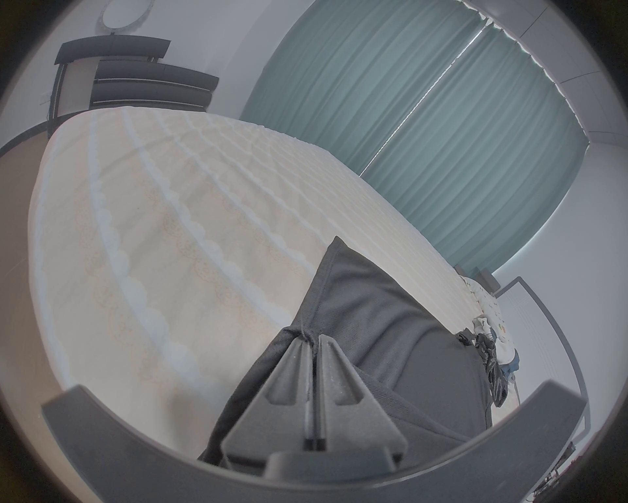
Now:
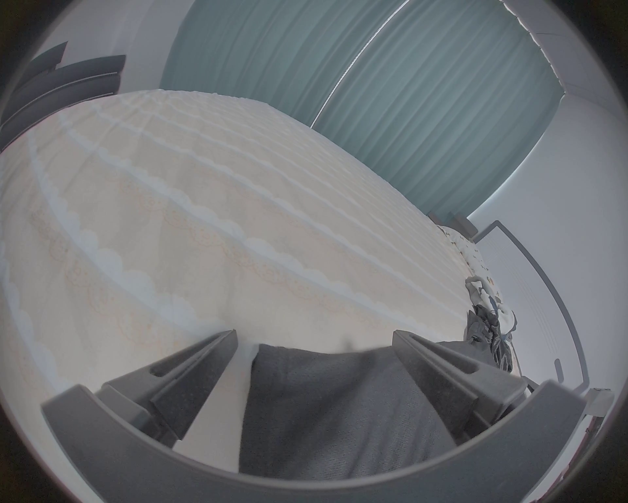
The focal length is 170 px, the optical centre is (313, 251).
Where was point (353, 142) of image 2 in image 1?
[393, 192]
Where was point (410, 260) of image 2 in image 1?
[414, 269]
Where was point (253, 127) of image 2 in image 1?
[325, 169]
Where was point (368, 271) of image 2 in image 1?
[380, 253]
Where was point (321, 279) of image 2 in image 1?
[355, 241]
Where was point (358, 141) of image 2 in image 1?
[399, 192]
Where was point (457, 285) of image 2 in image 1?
[459, 311]
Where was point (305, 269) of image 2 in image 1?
[349, 234]
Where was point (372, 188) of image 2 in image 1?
[398, 226]
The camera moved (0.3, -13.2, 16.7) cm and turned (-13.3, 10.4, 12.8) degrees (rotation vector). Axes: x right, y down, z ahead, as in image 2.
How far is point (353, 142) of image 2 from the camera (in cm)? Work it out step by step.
Same point in image 1: (393, 192)
Lens distortion: too large to triangulate
Depth by eye ≈ 118.5 cm
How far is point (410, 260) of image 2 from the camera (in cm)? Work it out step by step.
Same point in image 1: (414, 269)
Lens distortion: too large to triangulate
Depth by eye ≈ 31.7 cm
